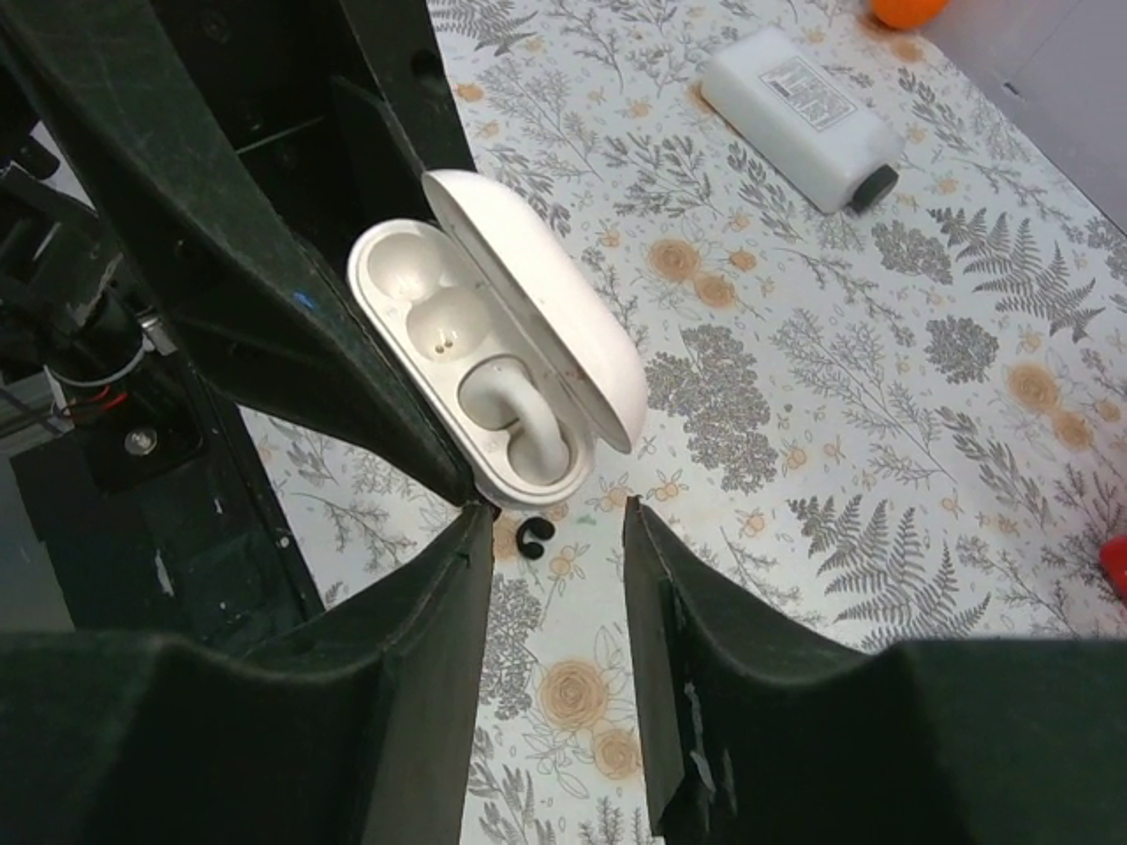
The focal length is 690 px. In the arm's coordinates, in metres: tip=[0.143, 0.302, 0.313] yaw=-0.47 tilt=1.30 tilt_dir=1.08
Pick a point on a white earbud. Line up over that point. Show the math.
White earbud: pixel (499, 396)
Spot straight below the gripper: (557, 519)
Offset right in the image ≈ -0.013 m
Offset up in the image ≈ 0.016 m
Image right, in the arm's axes = (cos(yaw), sin(yaw)) = (cos(-0.47), sin(-0.47)) = (0.892, -0.453)
Image up, in the arm's axes = (-sin(yaw), cos(yaw)) = (0.453, 0.892)
Move = offset right · image right + offset up · image up = -0.013 · (0.892, -0.453) + 0.016 · (0.453, 0.892) = (-0.004, 0.020) m
Target = tip + move = (0.143, 0.302) + (-0.004, 0.020) = (0.139, 0.322) m
Distance to move = √((-0.004)² + 0.020²) = 0.02040 m
Lined up before the move (within 0.02 m)? 0.02040 ≥ 0.02, so no
